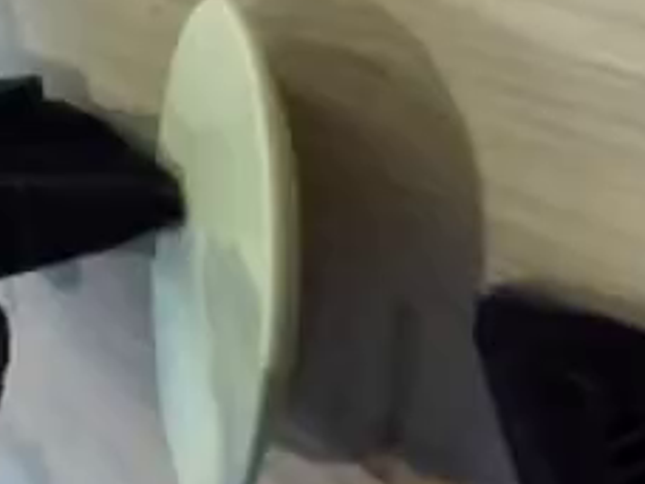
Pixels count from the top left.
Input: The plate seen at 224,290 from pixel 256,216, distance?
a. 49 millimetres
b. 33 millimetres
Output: b. 33 millimetres
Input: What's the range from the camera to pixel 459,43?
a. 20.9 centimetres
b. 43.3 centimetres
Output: a. 20.9 centimetres
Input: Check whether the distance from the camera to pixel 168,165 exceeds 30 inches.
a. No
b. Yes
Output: a. No
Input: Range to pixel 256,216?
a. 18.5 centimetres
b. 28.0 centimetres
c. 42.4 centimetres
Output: a. 18.5 centimetres
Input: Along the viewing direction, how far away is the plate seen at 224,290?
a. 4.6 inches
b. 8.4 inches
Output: b. 8.4 inches
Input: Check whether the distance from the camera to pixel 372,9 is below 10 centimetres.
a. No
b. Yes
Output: a. No
